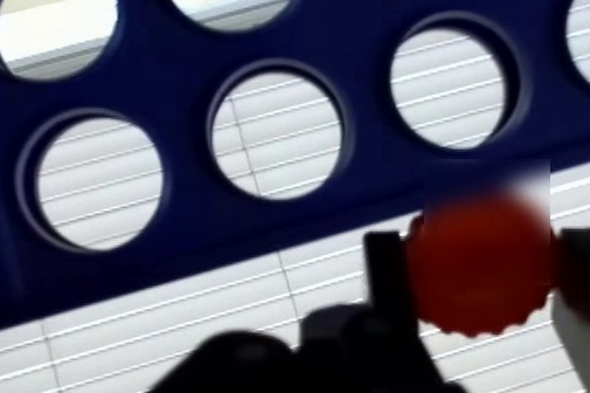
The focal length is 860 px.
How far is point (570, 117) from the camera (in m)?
0.162
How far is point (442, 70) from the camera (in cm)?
72.1
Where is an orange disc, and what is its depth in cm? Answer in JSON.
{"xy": [479, 248], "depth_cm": 15.5}
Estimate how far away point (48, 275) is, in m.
0.152
